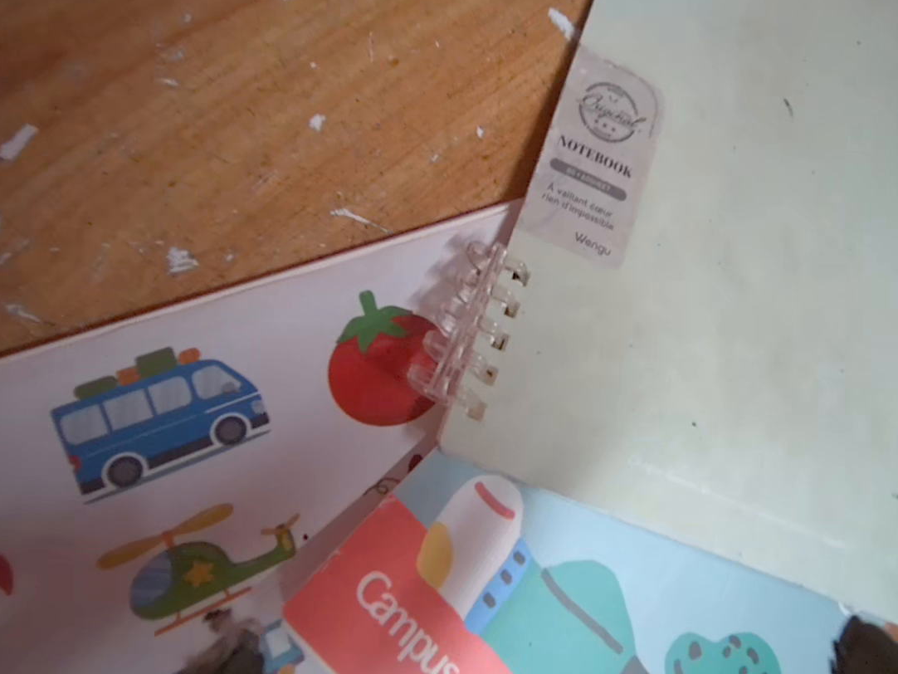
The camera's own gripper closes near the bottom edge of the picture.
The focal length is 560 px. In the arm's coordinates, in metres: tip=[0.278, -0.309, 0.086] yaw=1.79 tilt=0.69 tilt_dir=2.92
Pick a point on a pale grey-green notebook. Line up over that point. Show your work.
Pale grey-green notebook: at (789, 271)
Spot straight below the gripper: (456, 573)
Offset right in the picture ≈ 0.113 m
Offset up in the picture ≈ 0.087 m
Picture right, in the arm's axes = (cos(yaw), sin(yaw)) = (cos(1.79), sin(1.79)) = (-0.217, 0.976)
Picture up, in the arm's axes = (-sin(yaw), cos(yaw)) = (-0.976, -0.217)
Move = offset right × picture right + offset up × picture up = 0.113 × (-0.217, 0.976) + 0.087 × (-0.976, -0.217) = (-0.109, 0.091) m
Goal = tip + move = (0.278, -0.309) + (-0.109, 0.091) = (0.169, -0.218) m
Distance to move = √((-0.109)² + 0.091²) = 0.142 m
Lined up before moving (within 0.02 m)? 0.142 ≥ 0.02, so no
